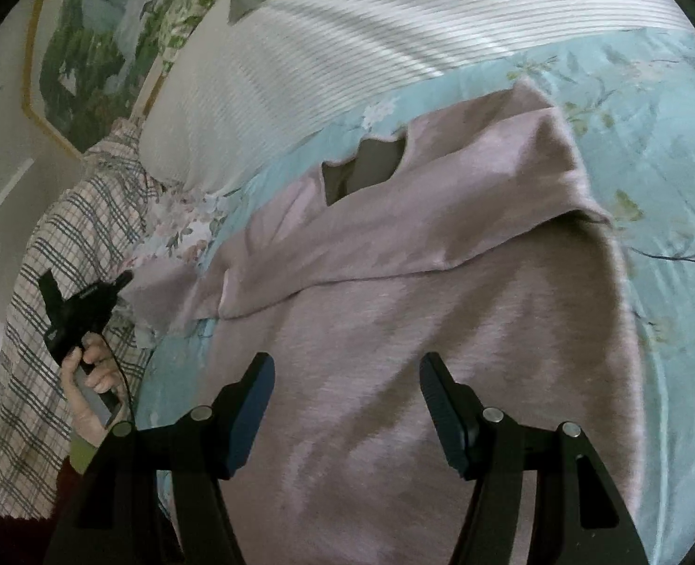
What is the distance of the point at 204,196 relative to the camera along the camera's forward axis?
70.9 cm

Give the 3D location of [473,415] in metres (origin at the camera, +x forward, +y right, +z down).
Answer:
(0.072, 0.037, 0.038)

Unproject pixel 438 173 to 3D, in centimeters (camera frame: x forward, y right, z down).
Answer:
(24.1, 8.2, -9.9)

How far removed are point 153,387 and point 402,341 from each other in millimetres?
592

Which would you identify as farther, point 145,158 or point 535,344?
point 145,158

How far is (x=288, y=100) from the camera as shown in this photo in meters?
0.45

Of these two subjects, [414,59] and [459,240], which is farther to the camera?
[414,59]

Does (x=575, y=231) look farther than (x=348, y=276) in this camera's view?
No

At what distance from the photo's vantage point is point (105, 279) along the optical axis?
56.6 centimetres

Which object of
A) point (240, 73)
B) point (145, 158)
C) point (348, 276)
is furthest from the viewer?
point (145, 158)

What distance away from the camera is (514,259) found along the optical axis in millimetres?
175

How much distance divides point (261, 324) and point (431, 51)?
0.47 m

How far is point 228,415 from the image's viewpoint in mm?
77

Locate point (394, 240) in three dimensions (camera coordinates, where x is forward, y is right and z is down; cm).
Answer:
(26.7, 4.3, -3.9)

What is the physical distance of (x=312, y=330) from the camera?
0.27 metres

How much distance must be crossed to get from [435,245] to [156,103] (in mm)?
756

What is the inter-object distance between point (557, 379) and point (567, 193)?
11.3 centimetres

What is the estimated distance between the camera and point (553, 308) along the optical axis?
0.14 metres

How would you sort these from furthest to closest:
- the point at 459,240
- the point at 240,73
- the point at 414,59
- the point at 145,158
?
the point at 145,158 → the point at 240,73 → the point at 414,59 → the point at 459,240

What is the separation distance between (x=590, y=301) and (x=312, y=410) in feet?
0.69

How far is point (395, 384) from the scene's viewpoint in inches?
7.53

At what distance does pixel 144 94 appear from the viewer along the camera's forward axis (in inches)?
24.02
